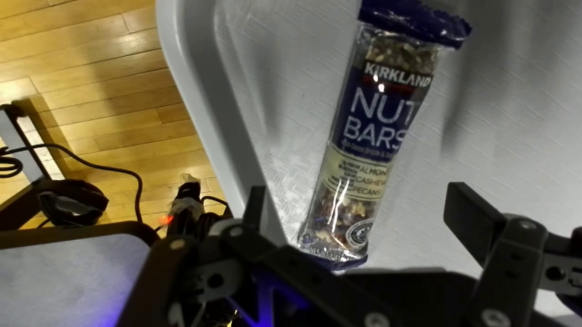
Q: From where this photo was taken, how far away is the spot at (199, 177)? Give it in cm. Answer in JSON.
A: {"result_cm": 125}
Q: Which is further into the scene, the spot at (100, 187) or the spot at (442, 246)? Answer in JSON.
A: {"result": "spot at (100, 187)"}
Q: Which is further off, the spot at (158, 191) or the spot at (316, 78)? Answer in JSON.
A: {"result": "spot at (158, 191)"}
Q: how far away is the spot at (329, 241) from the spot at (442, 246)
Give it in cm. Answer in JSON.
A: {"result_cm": 8}
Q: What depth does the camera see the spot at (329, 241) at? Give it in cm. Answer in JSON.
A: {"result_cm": 19}
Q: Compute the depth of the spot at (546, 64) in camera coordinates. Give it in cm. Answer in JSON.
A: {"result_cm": 16}
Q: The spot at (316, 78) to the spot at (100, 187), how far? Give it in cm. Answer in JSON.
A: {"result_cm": 137}
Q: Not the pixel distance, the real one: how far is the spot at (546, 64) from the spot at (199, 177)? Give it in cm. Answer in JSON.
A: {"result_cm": 120}
